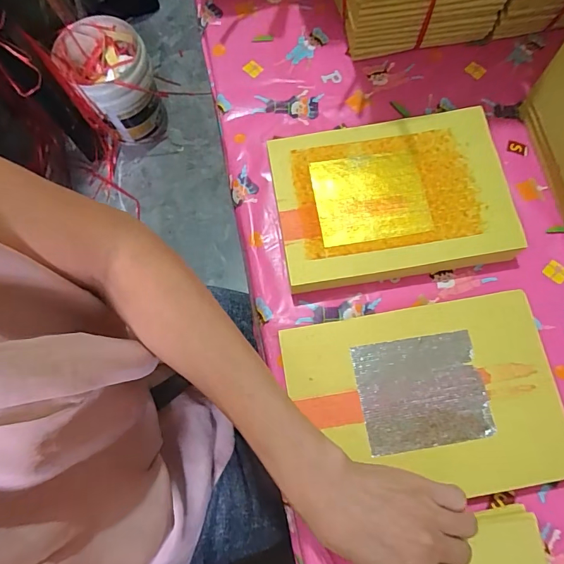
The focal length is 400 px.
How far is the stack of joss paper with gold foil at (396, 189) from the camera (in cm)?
40.7
